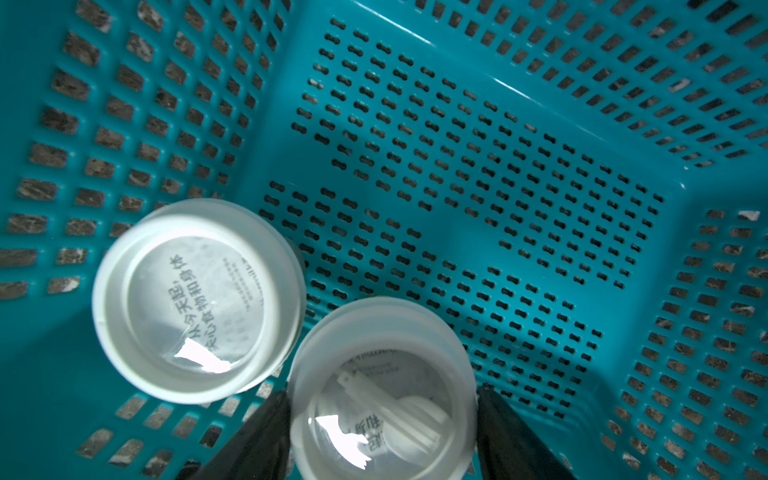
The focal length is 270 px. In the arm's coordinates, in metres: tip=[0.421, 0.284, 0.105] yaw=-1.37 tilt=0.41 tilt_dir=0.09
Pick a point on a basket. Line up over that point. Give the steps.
Basket: at (505, 162)
Going straight down, the gripper lands at: (381, 400)
Offset right in the image ≈ 0.086 m
Offset up in the image ≈ 0.099 m
Image right, in the arm's axes = (cos(yaw), sin(yaw)) = (cos(-1.37), sin(-1.37)) = (0.199, -0.980)
Image up, in the arm's axes = (-sin(yaw), cos(yaw)) = (0.980, 0.199)
Move = offset right × image right + offset up × image up = 0.086 × (0.199, -0.980) + 0.099 × (0.980, 0.199) = (0.114, -0.065) m
Target = tip + move = (0.421, 0.284) + (0.114, -0.065) = (0.535, 0.219) m
Length of the move = √(0.114² + (-0.065)²) = 0.131 m
Already lined up (within 0.02 m)? 0.131 ≥ 0.02, so no
